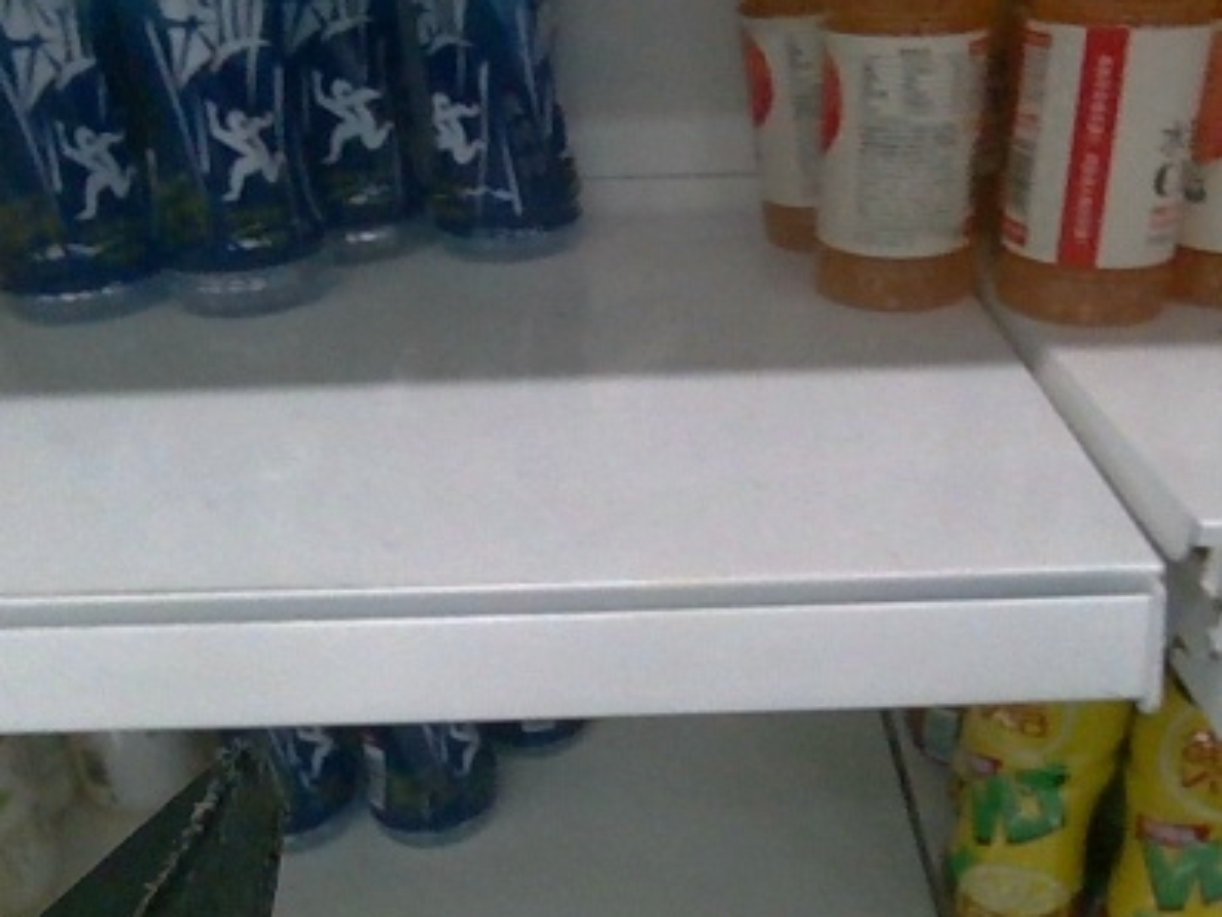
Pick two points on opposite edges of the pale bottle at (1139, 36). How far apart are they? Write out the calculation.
True span ~ 6.0 cm
Endpoints: (1025, 24), (1206, 44)
Apparent span = sqrt((1206 - 1025)**2 + (44 - 24)**2) = 182 px
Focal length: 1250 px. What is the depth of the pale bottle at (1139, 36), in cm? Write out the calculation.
Distance from the camera = focal length * true span / apparent span = 1250 * 6.0 / 182 = 41.2 cm
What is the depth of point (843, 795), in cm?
68.0
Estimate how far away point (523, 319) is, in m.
0.502
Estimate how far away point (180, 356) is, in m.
0.479
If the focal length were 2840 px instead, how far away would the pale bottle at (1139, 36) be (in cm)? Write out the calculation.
Distance from the camera = focal length * true span / apparent span = 2840 * 6.0 / 182 = 93.6 cm
